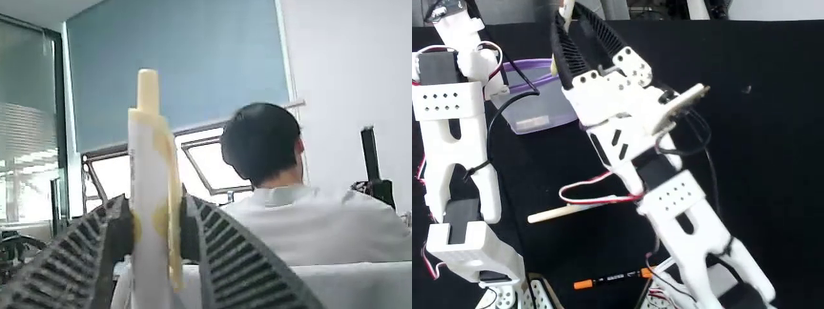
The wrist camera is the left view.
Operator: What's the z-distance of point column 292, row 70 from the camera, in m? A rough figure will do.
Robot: 2.1
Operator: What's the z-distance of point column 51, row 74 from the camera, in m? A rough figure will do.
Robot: 3.2
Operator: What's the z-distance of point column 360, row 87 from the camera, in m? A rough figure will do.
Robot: 1.9
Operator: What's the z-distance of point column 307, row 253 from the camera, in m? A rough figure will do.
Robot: 0.7
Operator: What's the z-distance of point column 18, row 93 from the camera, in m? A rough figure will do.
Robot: 3.0
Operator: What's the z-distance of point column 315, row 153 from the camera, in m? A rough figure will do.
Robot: 2.0
